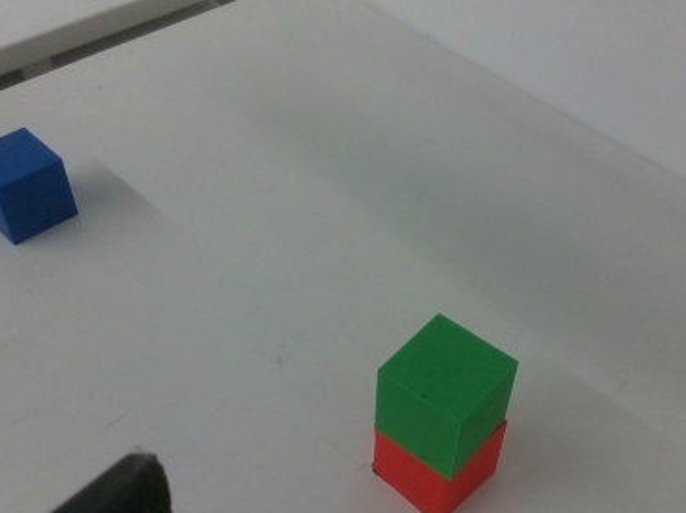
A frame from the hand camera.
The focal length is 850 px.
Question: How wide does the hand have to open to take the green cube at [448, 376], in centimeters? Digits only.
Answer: 6.5

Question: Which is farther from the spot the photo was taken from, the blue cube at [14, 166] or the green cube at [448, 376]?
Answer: blue cube

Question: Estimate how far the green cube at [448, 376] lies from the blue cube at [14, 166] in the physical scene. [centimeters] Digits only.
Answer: 36.2

